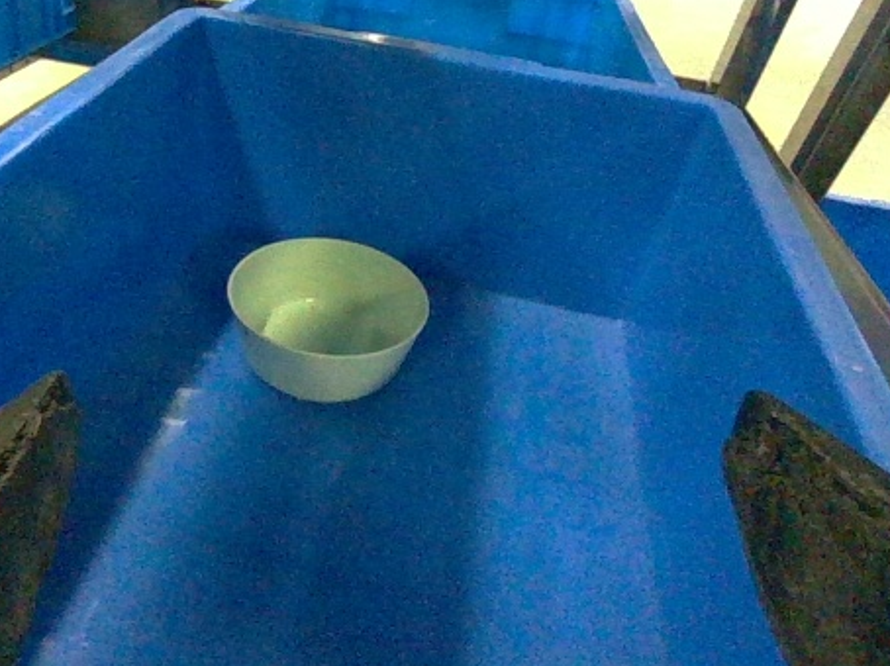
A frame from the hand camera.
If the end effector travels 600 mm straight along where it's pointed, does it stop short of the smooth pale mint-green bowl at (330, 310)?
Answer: No.
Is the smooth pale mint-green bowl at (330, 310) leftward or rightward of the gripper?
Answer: left
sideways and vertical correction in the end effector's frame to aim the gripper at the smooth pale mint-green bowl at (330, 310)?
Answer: Left by 20 mm, down by 245 mm.
